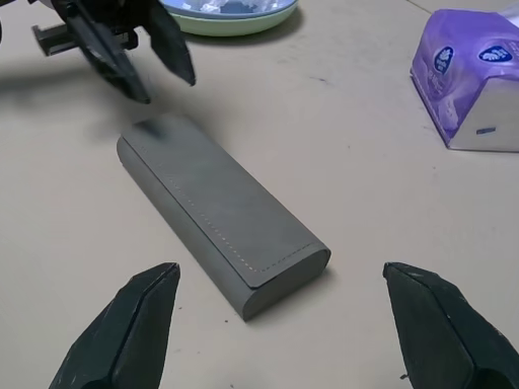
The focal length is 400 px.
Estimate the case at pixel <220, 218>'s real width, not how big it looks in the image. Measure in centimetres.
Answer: 5.6 cm, roughly.
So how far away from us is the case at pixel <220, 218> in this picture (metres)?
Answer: Its depth is about 0.215 m.
